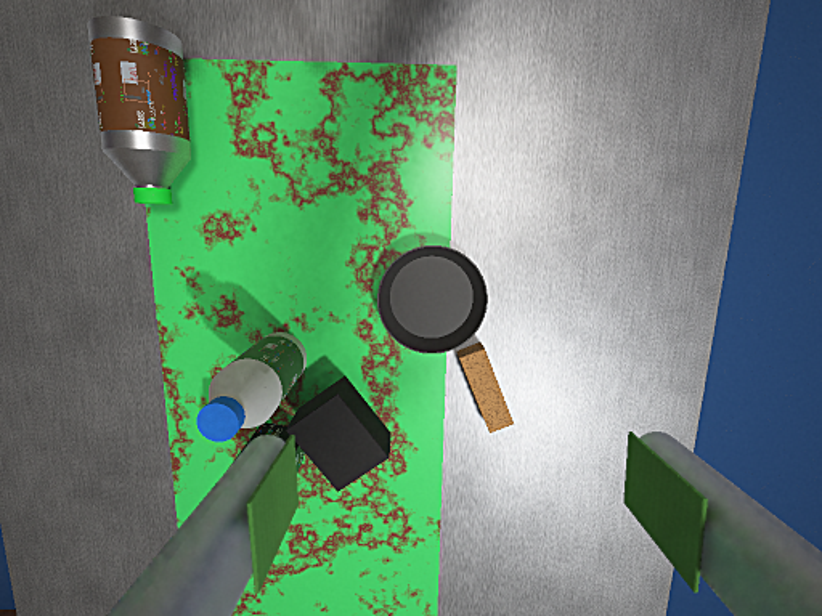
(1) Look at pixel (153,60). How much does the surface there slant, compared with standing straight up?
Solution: About 43 deg.
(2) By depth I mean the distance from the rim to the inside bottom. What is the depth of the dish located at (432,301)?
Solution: About 2 cm.
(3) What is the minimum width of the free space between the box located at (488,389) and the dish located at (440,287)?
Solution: About 1 cm.
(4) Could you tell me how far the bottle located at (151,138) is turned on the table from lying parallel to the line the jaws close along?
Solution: About 88 deg.
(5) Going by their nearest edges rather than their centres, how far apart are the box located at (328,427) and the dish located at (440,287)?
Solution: About 7 cm.
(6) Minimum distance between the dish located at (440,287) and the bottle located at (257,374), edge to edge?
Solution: About 9 cm.
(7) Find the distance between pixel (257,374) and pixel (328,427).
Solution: About 11 cm.
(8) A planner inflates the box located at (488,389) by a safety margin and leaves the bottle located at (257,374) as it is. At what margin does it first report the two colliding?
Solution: About 16 cm.
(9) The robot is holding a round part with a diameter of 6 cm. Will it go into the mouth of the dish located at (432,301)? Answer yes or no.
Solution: Yes.
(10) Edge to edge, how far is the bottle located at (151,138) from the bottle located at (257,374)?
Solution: About 15 cm.
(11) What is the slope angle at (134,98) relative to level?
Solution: About 19 deg.
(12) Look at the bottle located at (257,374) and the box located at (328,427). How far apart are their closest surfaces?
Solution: About 3 cm.
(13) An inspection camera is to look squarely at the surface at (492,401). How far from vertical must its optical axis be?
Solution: About 0 deg.
